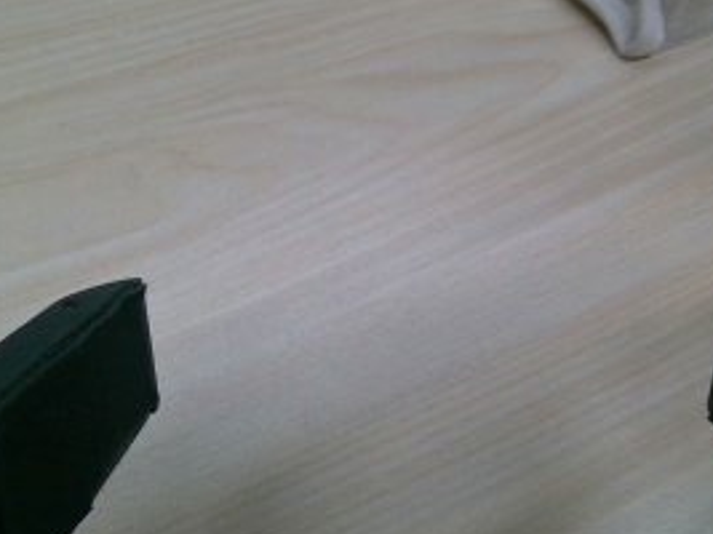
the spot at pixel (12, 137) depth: 0.167 metres.
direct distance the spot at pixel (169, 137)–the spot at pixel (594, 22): 0.141 metres.
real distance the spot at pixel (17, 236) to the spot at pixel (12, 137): 0.035 metres.
